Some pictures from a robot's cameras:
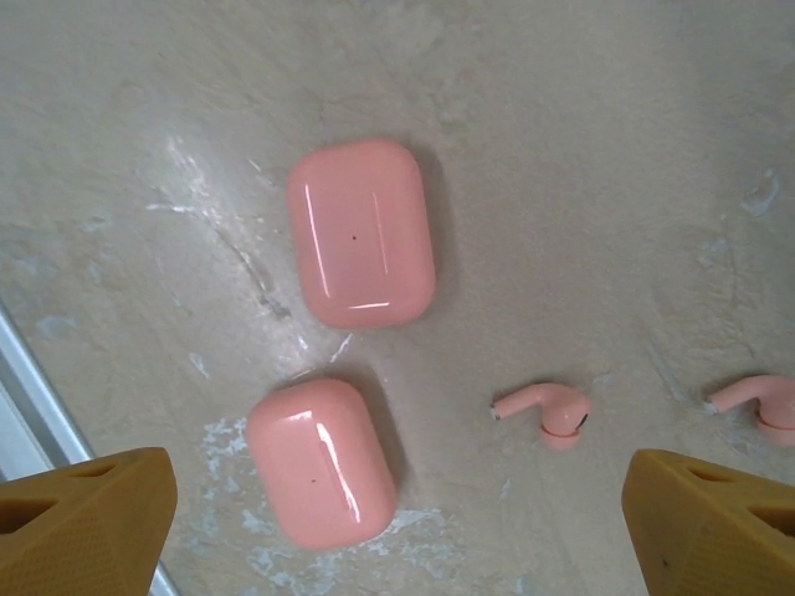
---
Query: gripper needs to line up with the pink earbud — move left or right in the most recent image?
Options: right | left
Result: right
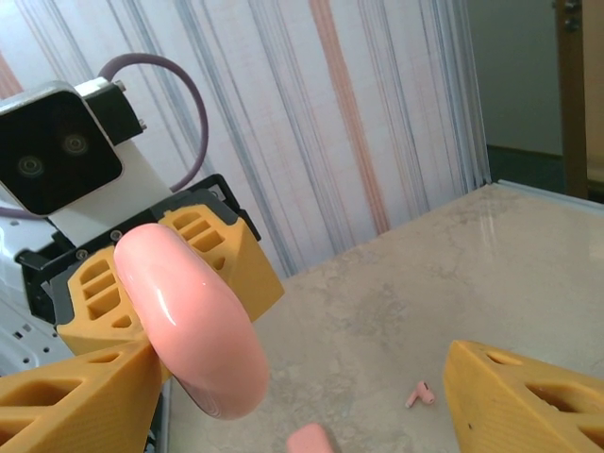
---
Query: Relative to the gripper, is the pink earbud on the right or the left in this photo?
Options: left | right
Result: right
